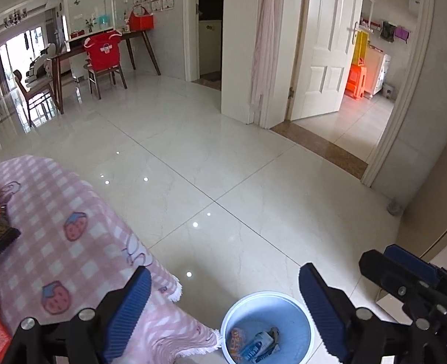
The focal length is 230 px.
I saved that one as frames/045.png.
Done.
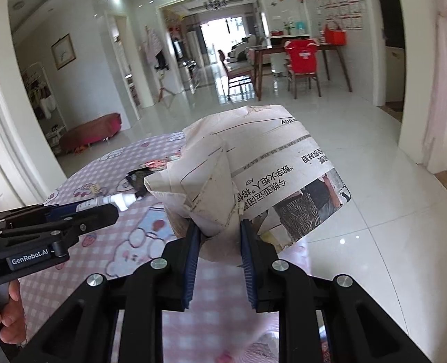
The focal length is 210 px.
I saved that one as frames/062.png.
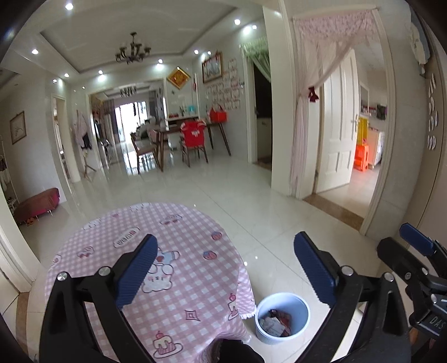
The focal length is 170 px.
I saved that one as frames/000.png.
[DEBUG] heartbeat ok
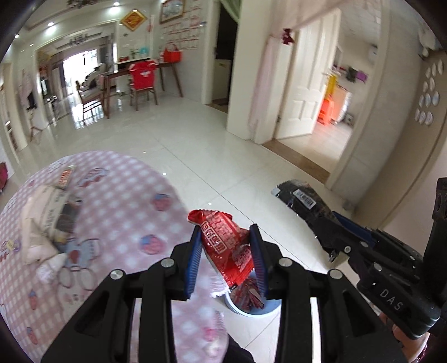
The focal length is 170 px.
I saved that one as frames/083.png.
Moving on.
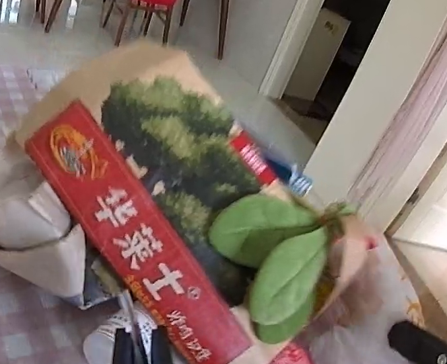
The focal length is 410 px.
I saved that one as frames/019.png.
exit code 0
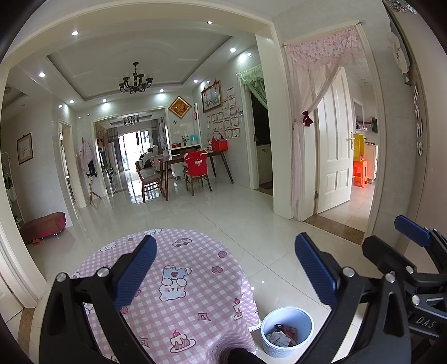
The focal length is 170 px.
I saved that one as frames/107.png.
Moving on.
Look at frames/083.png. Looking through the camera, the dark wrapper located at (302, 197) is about 0.4 feet away.
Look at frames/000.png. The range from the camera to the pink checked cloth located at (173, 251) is 1.2 feet.
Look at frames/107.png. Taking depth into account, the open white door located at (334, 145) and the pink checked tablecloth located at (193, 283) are 6.9 feet apart.
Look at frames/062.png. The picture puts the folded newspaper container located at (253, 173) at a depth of 0.4 feet.
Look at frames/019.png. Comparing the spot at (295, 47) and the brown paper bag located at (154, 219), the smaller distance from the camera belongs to the brown paper bag located at (154, 219).
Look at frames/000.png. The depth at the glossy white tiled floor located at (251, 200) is 6.1 feet.
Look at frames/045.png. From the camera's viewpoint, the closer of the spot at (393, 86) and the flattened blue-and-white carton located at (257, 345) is the flattened blue-and-white carton located at (257, 345).
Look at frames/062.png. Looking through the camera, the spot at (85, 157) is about 8.5 feet away.
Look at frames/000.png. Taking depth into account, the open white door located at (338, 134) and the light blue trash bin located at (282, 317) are 6.3 feet apart.
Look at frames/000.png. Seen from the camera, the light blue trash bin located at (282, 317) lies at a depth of 2.1 feet.
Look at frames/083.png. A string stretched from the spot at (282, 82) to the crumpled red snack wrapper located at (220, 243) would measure 5.5 feet.
